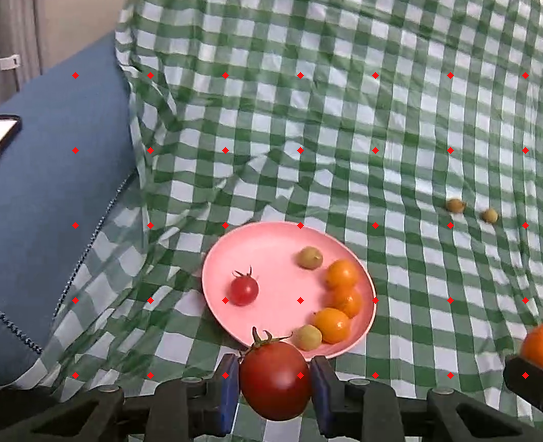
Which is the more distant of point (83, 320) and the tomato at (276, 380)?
point (83, 320)
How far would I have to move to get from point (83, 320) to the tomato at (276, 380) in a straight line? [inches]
about 10.6 in
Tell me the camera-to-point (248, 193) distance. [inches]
about 21.9 in
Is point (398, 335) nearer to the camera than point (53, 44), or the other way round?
point (398, 335)
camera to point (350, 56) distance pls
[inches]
about 25.7 in
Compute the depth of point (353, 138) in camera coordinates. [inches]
about 26.5 in
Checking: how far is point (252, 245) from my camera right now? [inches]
about 18.5 in
